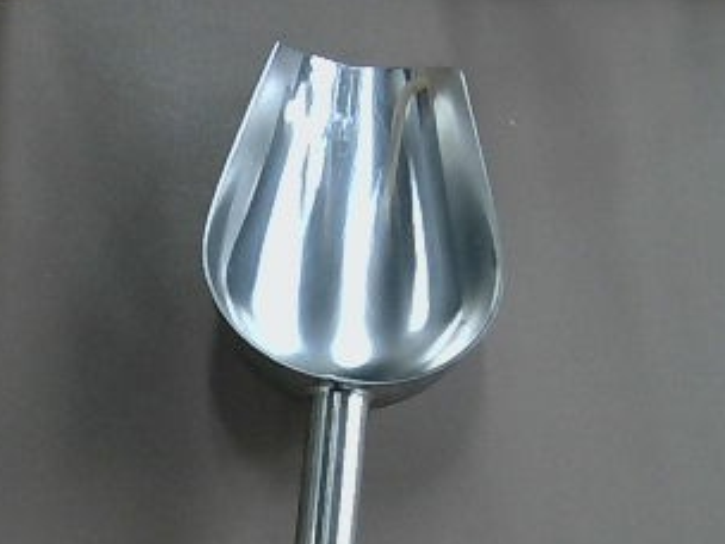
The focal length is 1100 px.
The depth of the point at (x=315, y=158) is 38.7 cm.
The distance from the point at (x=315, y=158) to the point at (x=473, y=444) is 11.2 cm.
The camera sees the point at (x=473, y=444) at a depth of 37.9 cm.
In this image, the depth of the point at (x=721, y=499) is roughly 38.5 cm.
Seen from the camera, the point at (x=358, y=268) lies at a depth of 37.1 cm.
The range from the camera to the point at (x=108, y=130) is 40.3 cm.
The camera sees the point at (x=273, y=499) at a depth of 36.1 cm.
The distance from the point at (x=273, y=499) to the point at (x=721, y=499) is 15.1 cm.
